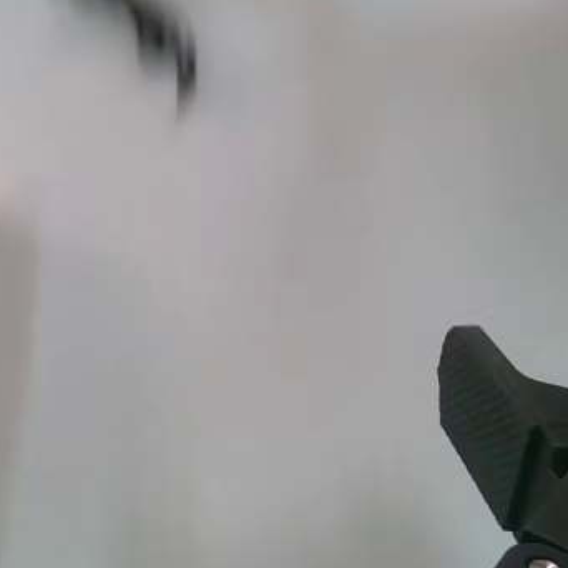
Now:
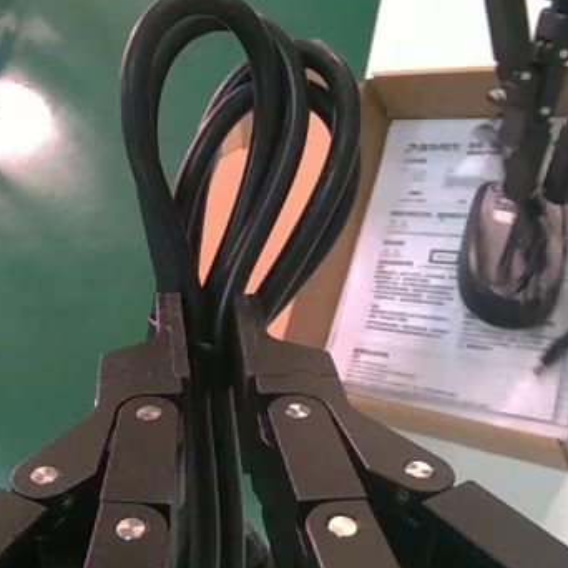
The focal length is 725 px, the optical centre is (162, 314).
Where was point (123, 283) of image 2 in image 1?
out of view
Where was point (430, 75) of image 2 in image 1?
out of view
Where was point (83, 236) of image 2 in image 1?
out of view
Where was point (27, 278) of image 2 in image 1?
out of view
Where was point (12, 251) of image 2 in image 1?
out of view
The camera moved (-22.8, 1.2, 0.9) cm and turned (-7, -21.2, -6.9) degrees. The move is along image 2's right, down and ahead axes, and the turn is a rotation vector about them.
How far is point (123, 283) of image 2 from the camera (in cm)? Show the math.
Match in image 1: out of view, so can't triangulate
Estimated depth ≈ 171.5 cm
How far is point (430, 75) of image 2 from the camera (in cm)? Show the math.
Match in image 1: out of view, so can't triangulate
Estimated depth ≈ 49.5 cm
